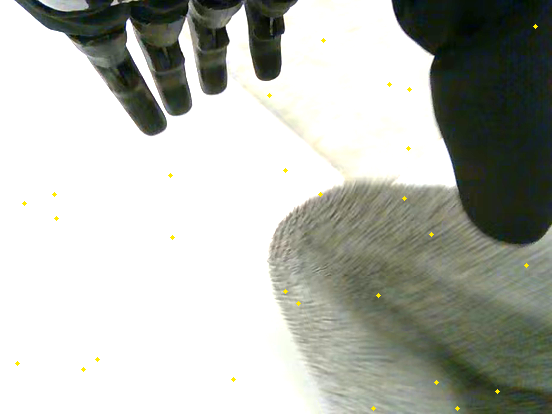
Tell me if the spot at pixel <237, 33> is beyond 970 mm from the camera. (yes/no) no
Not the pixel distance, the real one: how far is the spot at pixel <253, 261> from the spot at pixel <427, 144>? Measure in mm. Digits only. 321
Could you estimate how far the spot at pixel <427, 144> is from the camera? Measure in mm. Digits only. 504
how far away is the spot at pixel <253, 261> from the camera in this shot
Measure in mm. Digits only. 383
